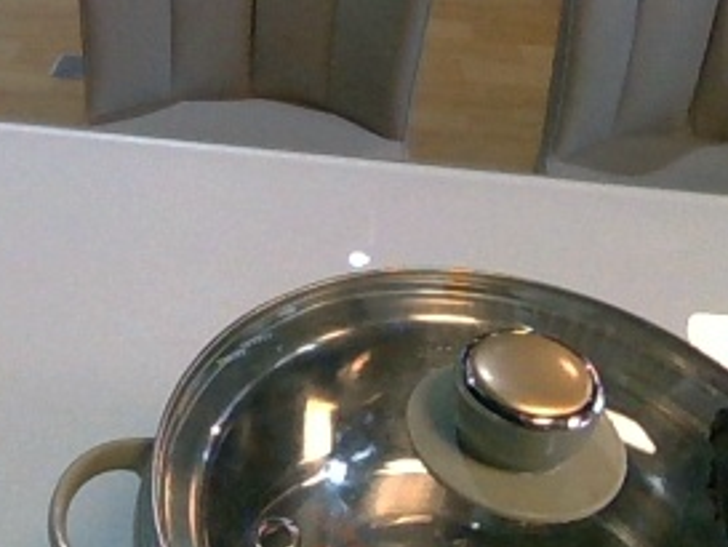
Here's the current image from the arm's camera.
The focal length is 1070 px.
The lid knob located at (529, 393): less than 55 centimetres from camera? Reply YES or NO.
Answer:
YES.
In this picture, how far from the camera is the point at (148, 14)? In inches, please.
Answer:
Maybe 55.3 inches.
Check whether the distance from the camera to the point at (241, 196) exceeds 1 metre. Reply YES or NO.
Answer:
NO.
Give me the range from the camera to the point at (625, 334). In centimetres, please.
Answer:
The camera is 45.8 centimetres from the point at (625, 334).
